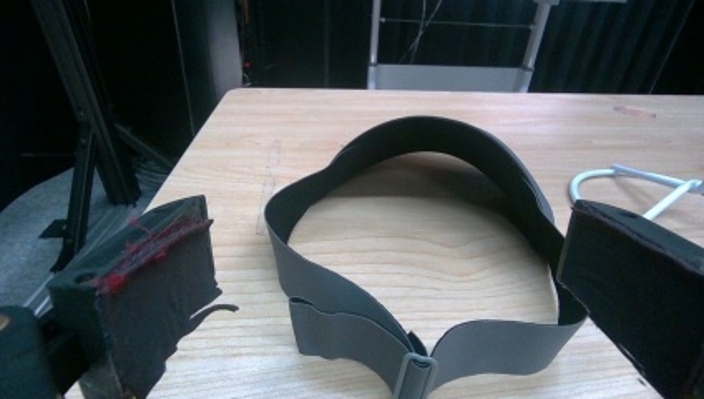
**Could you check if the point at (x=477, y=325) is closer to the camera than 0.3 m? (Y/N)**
Y

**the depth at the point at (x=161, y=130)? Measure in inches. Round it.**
About 51 in

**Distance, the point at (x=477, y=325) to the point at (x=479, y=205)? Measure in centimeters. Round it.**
About 14 cm

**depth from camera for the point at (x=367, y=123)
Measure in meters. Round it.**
About 0.40 m

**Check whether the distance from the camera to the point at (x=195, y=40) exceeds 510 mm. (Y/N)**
Y

